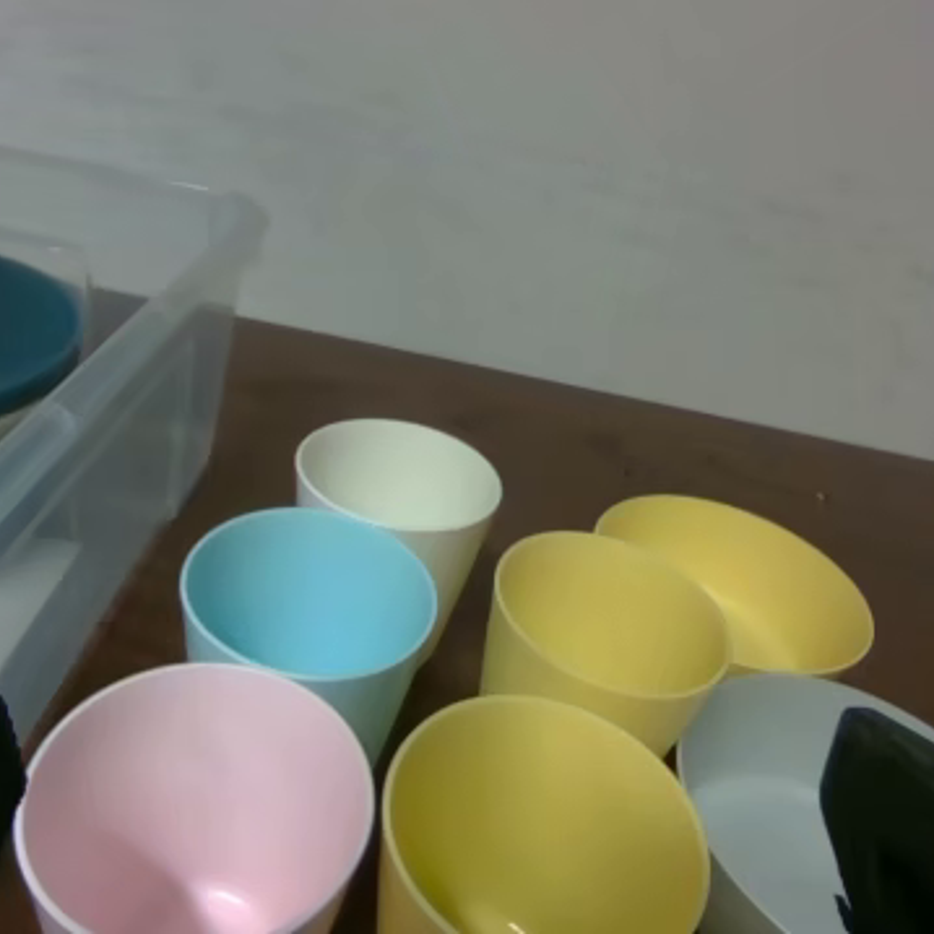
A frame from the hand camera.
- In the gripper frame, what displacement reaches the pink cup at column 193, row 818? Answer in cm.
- left: 6.1 centimetres, then down: 11.9 centimetres, then forward: 10.2 centimetres
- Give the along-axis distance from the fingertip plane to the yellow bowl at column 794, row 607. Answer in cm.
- 25.7 centimetres
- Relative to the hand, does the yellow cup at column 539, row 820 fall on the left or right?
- right
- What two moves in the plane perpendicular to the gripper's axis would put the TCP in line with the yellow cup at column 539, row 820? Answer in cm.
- right: 3.7 centimetres, then down: 12.0 centimetres
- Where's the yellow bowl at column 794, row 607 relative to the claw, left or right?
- right
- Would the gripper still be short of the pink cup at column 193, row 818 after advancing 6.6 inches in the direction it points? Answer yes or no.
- no
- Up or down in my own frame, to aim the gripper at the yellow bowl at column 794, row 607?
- down
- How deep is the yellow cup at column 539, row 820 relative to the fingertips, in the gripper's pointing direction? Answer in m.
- 0.103 metres
